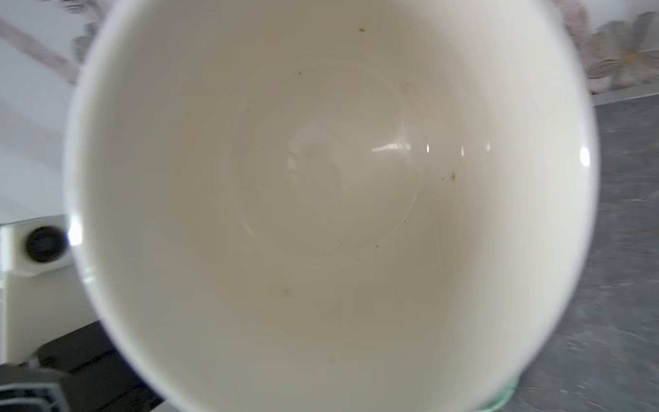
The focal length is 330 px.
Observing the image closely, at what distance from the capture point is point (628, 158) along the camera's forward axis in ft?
1.071

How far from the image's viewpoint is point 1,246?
9.11 inches

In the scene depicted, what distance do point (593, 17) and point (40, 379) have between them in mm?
569

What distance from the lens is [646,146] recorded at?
0.315 metres

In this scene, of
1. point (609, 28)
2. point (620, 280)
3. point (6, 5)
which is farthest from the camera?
point (6, 5)

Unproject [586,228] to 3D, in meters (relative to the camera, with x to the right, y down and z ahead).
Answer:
(0.046, 0.004, 0.053)

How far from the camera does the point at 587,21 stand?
353 mm

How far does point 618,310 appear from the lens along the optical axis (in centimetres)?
27.9

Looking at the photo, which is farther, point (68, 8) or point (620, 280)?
point (68, 8)

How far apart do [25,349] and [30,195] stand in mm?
497

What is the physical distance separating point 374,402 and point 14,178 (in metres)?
0.729

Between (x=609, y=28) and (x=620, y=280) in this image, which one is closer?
(x=620, y=280)

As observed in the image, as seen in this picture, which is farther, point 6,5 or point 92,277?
point 6,5

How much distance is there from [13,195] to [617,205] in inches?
33.34

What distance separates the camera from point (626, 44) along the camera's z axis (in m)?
0.345

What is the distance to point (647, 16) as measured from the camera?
0.310m

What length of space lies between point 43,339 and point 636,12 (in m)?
0.596

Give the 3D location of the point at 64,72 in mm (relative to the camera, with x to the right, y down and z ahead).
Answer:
(-435, -214, 620)

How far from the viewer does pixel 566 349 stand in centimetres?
30.3

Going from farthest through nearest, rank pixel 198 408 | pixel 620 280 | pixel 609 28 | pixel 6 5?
1. pixel 6 5
2. pixel 609 28
3. pixel 620 280
4. pixel 198 408

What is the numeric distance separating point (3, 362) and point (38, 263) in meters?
0.050

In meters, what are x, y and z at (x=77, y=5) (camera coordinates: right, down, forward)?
(-0.423, -0.325, 0.620)

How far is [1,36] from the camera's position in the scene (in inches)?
23.02
